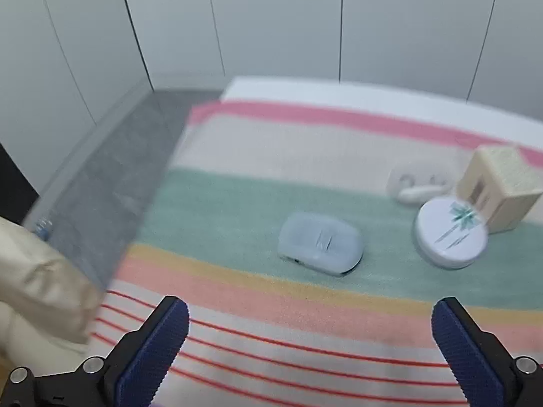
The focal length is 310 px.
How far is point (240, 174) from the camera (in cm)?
25.8
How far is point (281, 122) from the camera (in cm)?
30.1
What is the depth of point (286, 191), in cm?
24.5
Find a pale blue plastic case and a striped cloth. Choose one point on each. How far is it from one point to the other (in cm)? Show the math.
Pale blue plastic case: at (321, 242), depth ≈ 20.5 cm
Striped cloth: at (310, 400), depth ≈ 15.3 cm
Gap across the image ≈ 8.8 cm
Depth gap = 20.5 - 15.3 = 5.2 cm
Total distance = sqrt(gap across the image^2 + depth gap^2) = sqrt(8.8^2 + 5.2^2) = 10.2 cm
